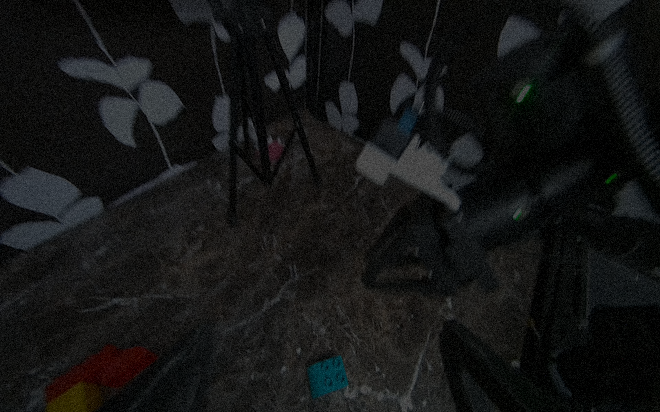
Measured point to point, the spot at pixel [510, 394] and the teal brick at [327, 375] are 29.4 cm apart.
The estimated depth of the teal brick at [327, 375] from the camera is 30.0 cm.
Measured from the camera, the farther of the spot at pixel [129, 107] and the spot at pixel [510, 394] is the spot at pixel [129, 107].
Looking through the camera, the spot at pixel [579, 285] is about 42.4 cm away.
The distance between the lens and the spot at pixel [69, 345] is 31.2 cm.
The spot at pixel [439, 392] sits 31.1 cm from the camera.
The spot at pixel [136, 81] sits 42.5 cm from the camera.
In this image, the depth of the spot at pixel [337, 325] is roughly 35.5 cm.
